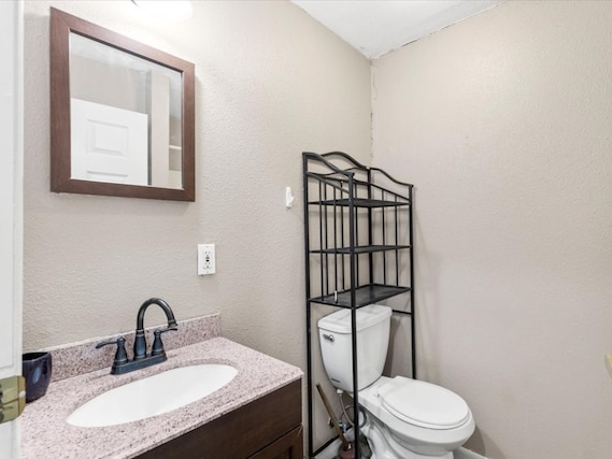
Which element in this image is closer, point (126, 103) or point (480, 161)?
point (126, 103)

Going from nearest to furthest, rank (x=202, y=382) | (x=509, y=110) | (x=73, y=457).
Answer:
(x=73, y=457) < (x=202, y=382) < (x=509, y=110)

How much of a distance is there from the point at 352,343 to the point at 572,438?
1092mm

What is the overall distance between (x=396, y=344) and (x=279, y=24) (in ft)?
6.36

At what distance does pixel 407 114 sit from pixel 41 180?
1.81 m

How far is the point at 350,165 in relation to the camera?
1.95m

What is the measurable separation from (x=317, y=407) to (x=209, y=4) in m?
1.96

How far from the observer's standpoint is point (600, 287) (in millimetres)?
1332

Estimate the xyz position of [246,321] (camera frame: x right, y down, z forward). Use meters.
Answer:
(-0.26, 0.40, 1.38)

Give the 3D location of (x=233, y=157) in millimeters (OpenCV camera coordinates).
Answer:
(-302, -305, 1337)

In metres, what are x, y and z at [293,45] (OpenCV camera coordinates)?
(-0.06, -0.94, 1.61)

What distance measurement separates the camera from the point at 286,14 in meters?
1.58

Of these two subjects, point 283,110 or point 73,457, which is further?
point 283,110

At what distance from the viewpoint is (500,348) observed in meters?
1.59

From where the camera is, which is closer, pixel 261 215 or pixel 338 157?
pixel 261 215

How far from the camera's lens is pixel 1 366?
0.39m

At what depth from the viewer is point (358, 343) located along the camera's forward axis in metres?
1.57

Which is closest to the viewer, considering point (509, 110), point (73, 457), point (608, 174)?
point (73, 457)

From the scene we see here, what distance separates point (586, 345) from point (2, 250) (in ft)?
6.44

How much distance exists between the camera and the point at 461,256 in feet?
5.65

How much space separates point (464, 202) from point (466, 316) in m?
0.63

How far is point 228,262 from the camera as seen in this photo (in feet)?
4.31

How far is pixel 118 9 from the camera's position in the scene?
1.04m
